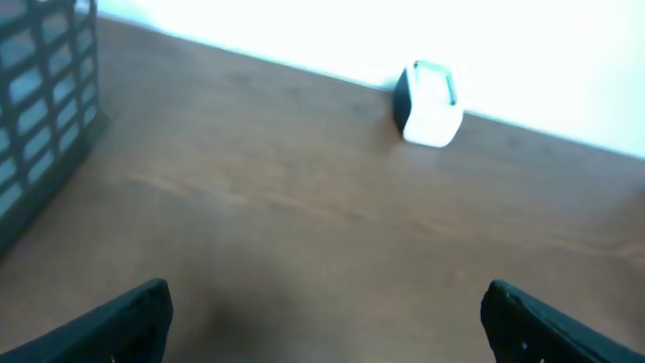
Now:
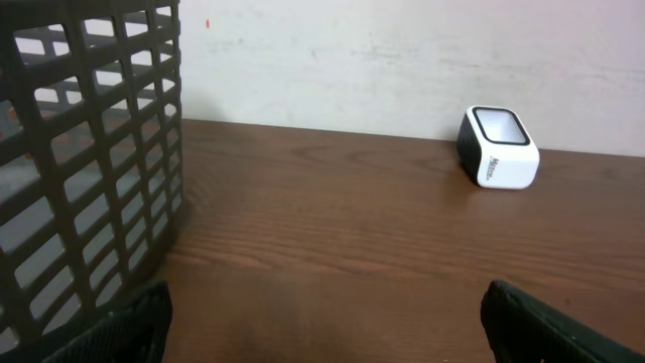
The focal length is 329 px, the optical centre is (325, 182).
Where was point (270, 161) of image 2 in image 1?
[203, 84]
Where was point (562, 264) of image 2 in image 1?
[457, 215]
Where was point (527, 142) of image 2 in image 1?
[454, 102]
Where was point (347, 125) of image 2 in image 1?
[289, 58]
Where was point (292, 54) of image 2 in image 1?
out of view
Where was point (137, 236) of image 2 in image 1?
[39, 147]
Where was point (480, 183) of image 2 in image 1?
[405, 137]
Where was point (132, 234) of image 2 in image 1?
[33, 144]
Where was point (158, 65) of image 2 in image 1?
out of view
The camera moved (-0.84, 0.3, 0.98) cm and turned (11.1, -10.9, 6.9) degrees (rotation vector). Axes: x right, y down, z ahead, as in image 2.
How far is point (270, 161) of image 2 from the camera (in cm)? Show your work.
In image 1: (203, 84)
Lens distortion: small
With the camera's turn undone = (203, 84) rotated by (-11.1, 10.9, -6.9) degrees = (267, 164)
Shift in x = 267 - 270 = -3 px, too small to triangulate
Estimated depth ≈ 50.0 cm
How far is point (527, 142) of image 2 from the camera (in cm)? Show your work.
In image 1: (454, 102)
Lens distortion: small
With the camera's turn undone = (454, 102) rotated by (-11.1, 10.9, -6.9) degrees = (519, 143)
Shift in x = 519 - 527 = -8 px, too small to triangulate
Estimated depth ≈ 47.1 cm
